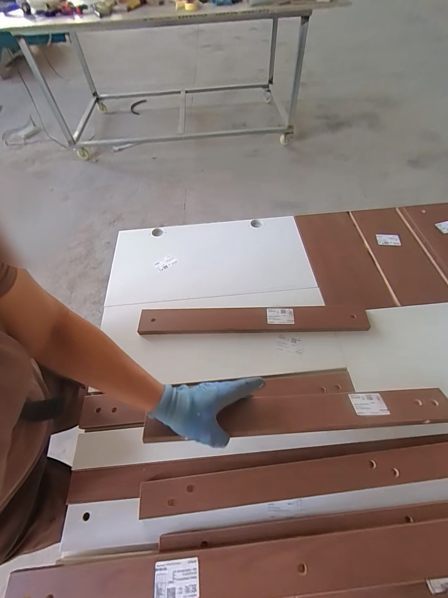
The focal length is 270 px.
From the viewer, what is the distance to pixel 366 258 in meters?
0.740

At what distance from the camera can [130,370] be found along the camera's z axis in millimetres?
397

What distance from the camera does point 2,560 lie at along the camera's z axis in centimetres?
46.3

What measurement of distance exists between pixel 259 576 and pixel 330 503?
0.146 m

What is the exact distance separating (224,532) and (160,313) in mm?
424

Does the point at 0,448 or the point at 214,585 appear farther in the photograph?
the point at 214,585

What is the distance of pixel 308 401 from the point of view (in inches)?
18.68

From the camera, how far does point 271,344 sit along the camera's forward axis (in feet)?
1.986

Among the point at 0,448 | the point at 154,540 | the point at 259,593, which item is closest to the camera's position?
the point at 0,448

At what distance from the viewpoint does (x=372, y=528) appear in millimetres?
393

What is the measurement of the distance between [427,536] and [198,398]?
0.383 metres

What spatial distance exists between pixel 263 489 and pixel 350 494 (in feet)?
0.461

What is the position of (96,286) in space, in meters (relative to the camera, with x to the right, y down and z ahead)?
(-0.808, -0.076, 1.703)

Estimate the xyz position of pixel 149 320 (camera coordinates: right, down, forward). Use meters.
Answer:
(-0.175, 0.049, 0.630)

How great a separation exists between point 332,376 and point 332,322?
0.402 ft

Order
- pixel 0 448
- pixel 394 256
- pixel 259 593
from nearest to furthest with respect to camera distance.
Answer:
pixel 0 448
pixel 259 593
pixel 394 256

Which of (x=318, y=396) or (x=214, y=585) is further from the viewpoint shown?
(x=318, y=396)

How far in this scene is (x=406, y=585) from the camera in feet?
1.198

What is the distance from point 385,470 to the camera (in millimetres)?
450

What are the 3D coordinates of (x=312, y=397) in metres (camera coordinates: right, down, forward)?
(0.158, 0.176, 0.481)

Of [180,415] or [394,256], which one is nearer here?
[180,415]

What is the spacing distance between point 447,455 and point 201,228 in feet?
2.496

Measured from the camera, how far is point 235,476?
0.451m
